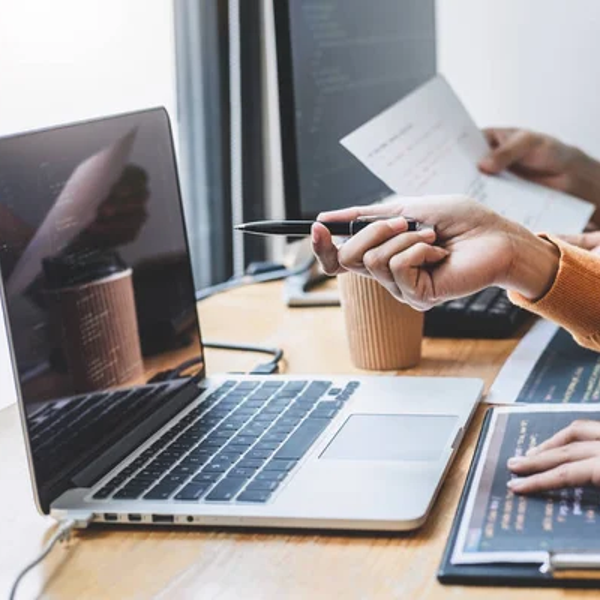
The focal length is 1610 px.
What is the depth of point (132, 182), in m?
1.08
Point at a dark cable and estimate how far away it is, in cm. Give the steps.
Position in the image: (252, 279)
Edge pixels: (197, 294), (314, 261)
Span in the image = √((314 − 197)² + (294 − 261)²) = 122 px
True span ≈ 11.5 cm
Distance from the camera = focal length × true span / span in the image = 1610 × 11.5 / 122 = 151.8 cm
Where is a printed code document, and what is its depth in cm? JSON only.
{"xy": [593, 507], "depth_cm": 91.6}
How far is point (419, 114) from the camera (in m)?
1.32
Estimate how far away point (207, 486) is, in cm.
96.6
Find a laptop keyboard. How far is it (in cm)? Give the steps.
Position in the image: (231, 444)
Edge pixels: (96, 498), (357, 384)
Span in the image = √((357 − 96)² + (498 − 384)²) = 285 px
True span ≈ 18.2 cm
Distance from the camera = focal length × true span / span in the image = 1610 × 18.2 / 285 = 102.8 cm
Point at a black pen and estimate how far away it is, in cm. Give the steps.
Position in the image: (308, 225)
Edge pixels: (234, 228), (426, 227)
Span in the image = √((426 − 234)² + (228 − 227)²) = 192 px
True span ≈ 12.6 cm
Distance from the camera = focal length × true span / span in the image = 1610 × 12.6 / 192 = 105.7 cm
